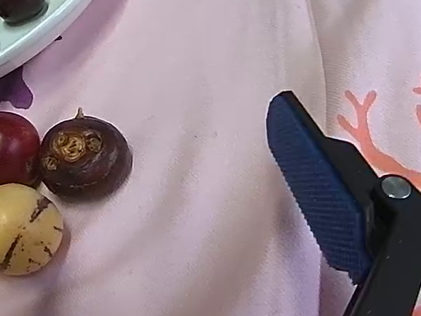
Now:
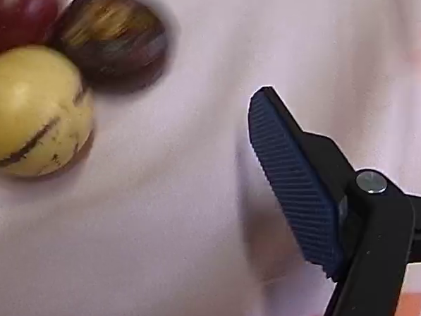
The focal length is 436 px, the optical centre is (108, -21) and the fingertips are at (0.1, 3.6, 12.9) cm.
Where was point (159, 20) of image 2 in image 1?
[108, 142]
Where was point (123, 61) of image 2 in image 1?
[86, 177]
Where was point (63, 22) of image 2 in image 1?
[41, 153]
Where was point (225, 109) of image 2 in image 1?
[175, 202]
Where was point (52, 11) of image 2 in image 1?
[31, 147]
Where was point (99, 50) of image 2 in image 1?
[66, 173]
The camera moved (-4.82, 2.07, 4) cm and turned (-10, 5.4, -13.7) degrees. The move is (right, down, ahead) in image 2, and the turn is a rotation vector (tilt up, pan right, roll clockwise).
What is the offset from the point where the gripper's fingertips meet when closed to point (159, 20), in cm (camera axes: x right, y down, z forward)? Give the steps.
Match in image 1: (108, 142)
Lens distortion: small
Corrected for the turn = (108, 142) rotated by (10, -5.4, 13.7) degrees = (40, 52)
Disparity in x = 40 - 159 = -119 px
Pixels from centre = 40 - 108 = -68 px
Depth = (focal length * move right - pixels from centre * move ahead) / disparity = (436 * (-4.82) - (-68) * 4) / (-119) = (-2101.52 - (-272)) / (-119) = -1829.52 / (-119) = 15.4 cm
Right of the camera = (x - centre x) * depth / focal length = (159 - 108) * 15.4 / 436 = 1.8 cm
Down from the camera = (y - centre y) * depth / focal length = (20 - (-21)) * 15.4 / 436 = 1.4 cm
From the fingertips = (right, down, depth) - fingertips = (1.8, 1.4, 15.4) - (0.1, 3.6, 12.9) = (1.7, -2.2, 2.5) cm
Would the fingertips close on that exact spot? no
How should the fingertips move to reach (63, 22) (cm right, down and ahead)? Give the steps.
Match in image 1: (41, 153)
Lens distortion: too large to triangulate
Depth by eye ~ 15.1 cm
Right of the camera = (x - centre x) * depth / focal length = (63 - 108) * 15.1 / 436 = -1.6 cm
Down from the camera = (y - centre y) * depth / focal length = (22 - (-21)) * 15.1 / 436 = 1.5 cm
From the fingertips = (right, down, depth) - fingertips = (-1.6, 1.5, 15.1) - (0.1, 3.6, 12.9) = (-1.7, -2.1, 2.2) cm
Would the fingertips close on that exact spot? no
